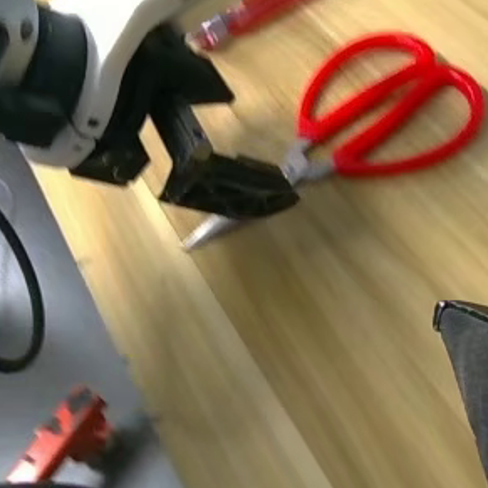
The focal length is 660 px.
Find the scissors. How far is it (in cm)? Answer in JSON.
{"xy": [425, 76], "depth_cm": 33.5}
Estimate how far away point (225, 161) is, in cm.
27.4
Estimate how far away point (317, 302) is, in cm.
29.8
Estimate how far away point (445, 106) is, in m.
0.329
